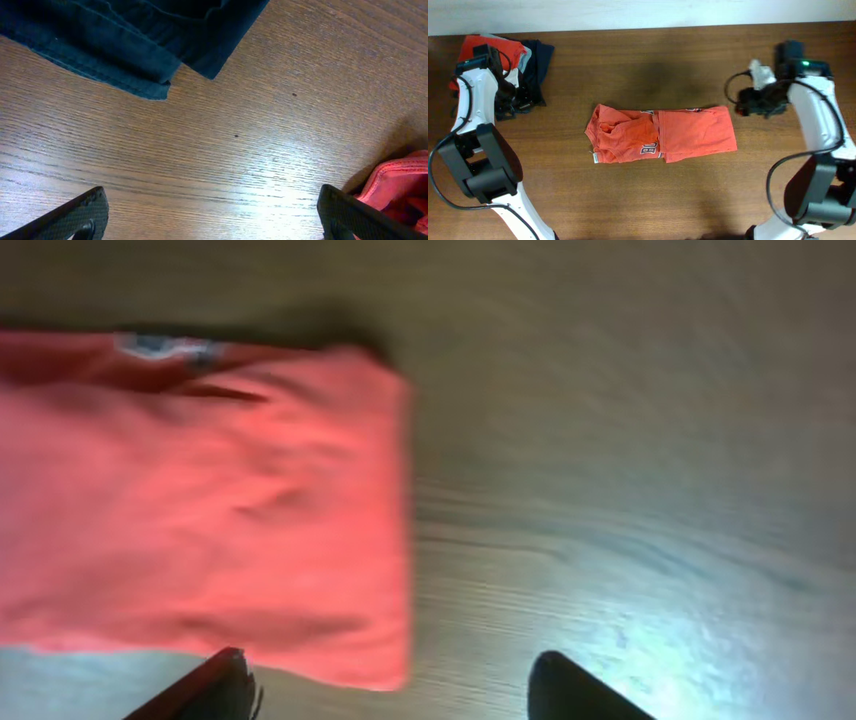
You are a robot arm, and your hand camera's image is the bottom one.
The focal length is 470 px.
The shirt @ column 161, row 532, left or right of the fingertips, and how much, in centimeters? Tell me briefly.
Just about 11.1 centimetres left.

Along the gripper's pointing direction, would the shirt @ column 161, row 532 lie beyond a 30 centimetres advance? Answer yes or no.
no

